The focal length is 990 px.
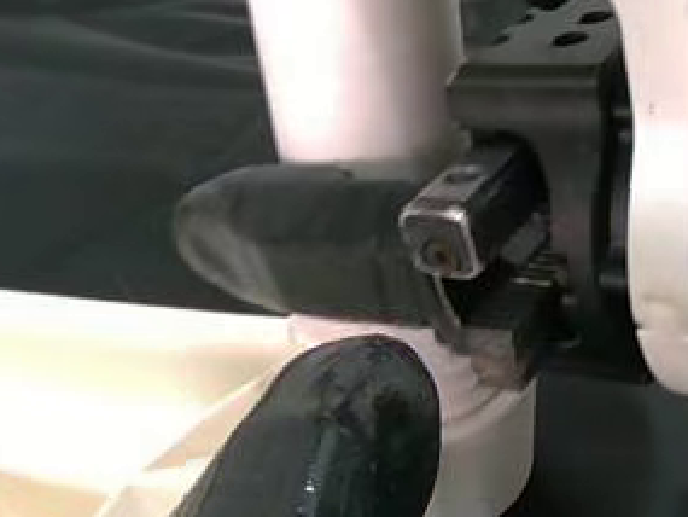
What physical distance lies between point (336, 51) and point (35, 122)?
0.803ft

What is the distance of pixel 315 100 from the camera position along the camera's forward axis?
16.0 centimetres

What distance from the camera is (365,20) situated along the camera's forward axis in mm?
152

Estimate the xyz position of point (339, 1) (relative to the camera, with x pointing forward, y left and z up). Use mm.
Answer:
(151, 0, 38)

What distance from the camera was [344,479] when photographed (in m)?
0.071

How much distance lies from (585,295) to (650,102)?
2.9cm

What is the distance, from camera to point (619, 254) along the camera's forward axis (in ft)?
0.416

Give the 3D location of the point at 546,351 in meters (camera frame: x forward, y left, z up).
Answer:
(0.138, -0.029, -0.013)

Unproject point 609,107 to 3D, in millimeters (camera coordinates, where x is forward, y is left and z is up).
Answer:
(123, -34, 19)

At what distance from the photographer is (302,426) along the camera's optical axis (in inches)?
2.93

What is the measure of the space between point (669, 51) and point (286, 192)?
67 millimetres

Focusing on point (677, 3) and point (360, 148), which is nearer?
point (677, 3)

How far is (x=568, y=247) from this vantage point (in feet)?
0.426

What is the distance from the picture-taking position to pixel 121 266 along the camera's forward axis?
28.9 centimetres

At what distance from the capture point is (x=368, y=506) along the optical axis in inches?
2.87

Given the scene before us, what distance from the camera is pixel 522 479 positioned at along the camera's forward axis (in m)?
0.202

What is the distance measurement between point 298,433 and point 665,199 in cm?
6.3

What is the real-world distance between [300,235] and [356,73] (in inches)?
1.04

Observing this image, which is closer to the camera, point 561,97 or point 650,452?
point 561,97

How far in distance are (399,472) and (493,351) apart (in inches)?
2.10
